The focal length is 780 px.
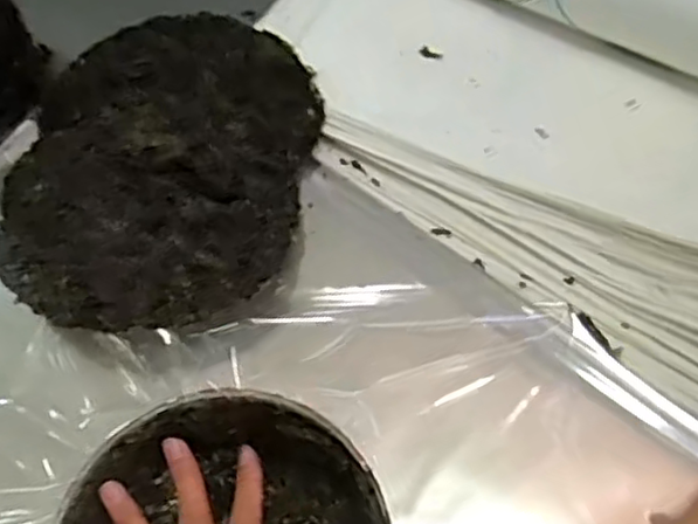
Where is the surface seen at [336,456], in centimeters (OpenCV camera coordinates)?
(-0.7, 11.1, 43.5)

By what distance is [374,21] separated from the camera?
2.038 feet

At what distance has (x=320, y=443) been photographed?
0.44m

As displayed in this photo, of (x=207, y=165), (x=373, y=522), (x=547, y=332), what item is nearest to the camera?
(x=373, y=522)

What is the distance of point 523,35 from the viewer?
0.61m

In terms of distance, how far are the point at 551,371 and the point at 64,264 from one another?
31.5 cm

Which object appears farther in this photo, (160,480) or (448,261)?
(448,261)

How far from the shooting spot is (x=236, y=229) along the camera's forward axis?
520mm

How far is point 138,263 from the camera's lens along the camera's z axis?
0.50 m

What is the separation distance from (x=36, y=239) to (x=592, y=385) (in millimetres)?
366

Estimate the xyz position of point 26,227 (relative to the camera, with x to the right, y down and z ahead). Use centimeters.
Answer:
(-20.7, -2.1, 51.6)

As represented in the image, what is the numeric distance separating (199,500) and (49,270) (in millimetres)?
173

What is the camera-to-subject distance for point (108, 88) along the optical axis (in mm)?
595

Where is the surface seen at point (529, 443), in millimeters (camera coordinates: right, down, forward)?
(113, 114, 476)

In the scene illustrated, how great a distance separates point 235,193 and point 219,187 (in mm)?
12

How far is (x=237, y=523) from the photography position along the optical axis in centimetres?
43.6

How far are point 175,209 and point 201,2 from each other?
0.25 m

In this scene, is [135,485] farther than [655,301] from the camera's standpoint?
No

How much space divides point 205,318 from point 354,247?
0.13 metres

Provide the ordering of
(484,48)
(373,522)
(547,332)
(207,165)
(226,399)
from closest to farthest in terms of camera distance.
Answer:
(373,522) < (226,399) < (547,332) < (207,165) < (484,48)

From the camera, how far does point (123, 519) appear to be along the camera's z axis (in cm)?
43.9

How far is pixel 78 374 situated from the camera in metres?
0.51

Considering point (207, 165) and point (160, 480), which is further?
point (207, 165)
